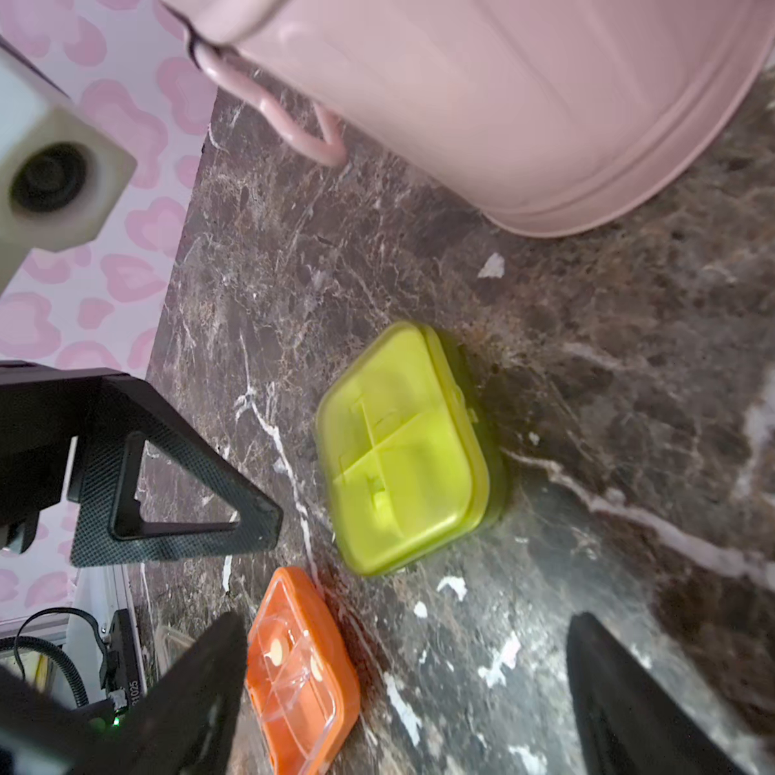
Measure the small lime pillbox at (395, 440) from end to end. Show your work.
True size ≈ 7.0 cm
Edges: (361, 354), (438, 549)
Size in pixels = √((438 - 361)² + (549 - 354)²) = 210 px
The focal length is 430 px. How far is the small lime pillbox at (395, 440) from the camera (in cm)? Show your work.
Depth = focal length × true size / size in pixels = 430 × 7.0 / 210 = 14.3 cm
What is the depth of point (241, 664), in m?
0.094
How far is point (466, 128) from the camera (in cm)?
9.0
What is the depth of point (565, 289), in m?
0.128
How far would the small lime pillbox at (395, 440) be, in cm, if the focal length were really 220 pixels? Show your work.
Depth = focal length × true size / size in pixels = 220 × 7.0 / 210 = 7.3 cm
